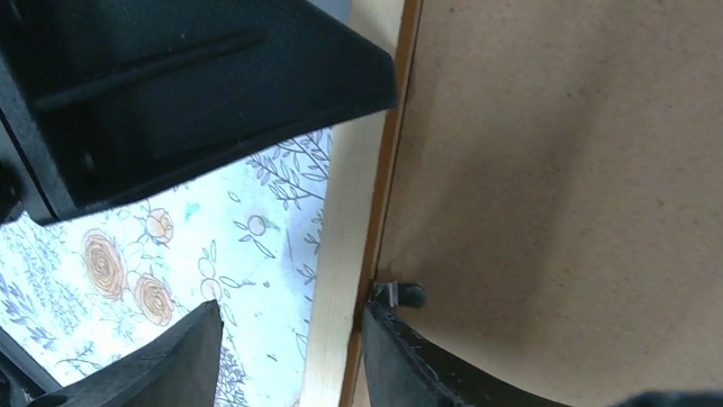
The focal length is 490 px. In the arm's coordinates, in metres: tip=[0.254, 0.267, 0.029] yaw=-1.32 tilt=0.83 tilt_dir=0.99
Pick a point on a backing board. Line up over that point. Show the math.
Backing board: pixel (578, 146)
Spot straight below the gripper: (313, 300)
Gap right in the image ≈ 0.068 m
Gap up in the image ≈ 0.053 m
Image right, in the arm's axes = (cos(yaw), sin(yaw)) = (cos(-1.32), sin(-1.32)) = (0.248, -0.969)
Image up, in the arm's axes = (-sin(yaw), cos(yaw)) = (0.969, 0.248)
Move = gap right * image right + gap up * image up = 0.068 * (0.248, -0.969) + 0.053 * (0.969, 0.248) = (0.068, -0.053) m
Goal = tip + move = (0.254, 0.267) + (0.068, -0.053) = (0.322, 0.214) m
Distance to move = sqrt(0.068^2 + (-0.053)^2) = 0.086 m
Lined up before the move (within 0.02 m)? 0.086 >= 0.02, so no
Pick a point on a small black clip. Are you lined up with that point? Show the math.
Small black clip: pixel (399, 294)
Spot straight below the gripper: (313, 300)
Gap right in the image ≈ 0.028 m
Gap up in the image ≈ 0.008 m
Image right, in the arm's axes = (cos(yaw), sin(yaw)) = (cos(-1.32), sin(-1.32)) = (0.248, -0.969)
Image up, in the arm's axes = (-sin(yaw), cos(yaw)) = (0.969, 0.248)
Move = gap right * image right + gap up * image up = 0.028 * (0.248, -0.969) + 0.008 * (0.969, 0.248) = (0.015, -0.025) m
Goal = tip + move = (0.254, 0.267) + (0.015, -0.025) = (0.269, 0.242) m
Distance to move = sqrt(0.015^2 + (-0.025)^2) = 0.029 m
Lined up (within 0.02 m)? 0.029 >= 0.02, so no
